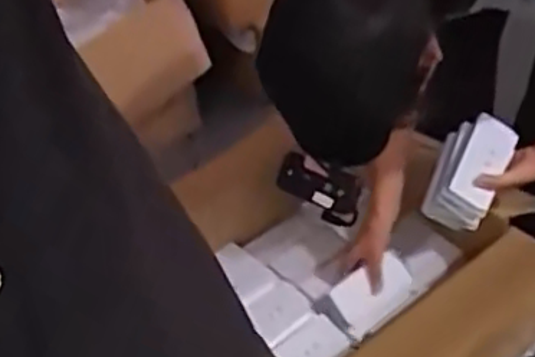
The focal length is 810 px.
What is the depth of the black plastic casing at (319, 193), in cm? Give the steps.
Edge pixels: (277, 174), (358, 205)
Physical size: about 10.6 cm
Size in pixels = sqrt((358 - 277)^2 + (205 - 174)^2) = 87 px
Distance from the camera = focal length * physical size / size in pixels = 810 * 10.6 / 87 = 98.7 cm
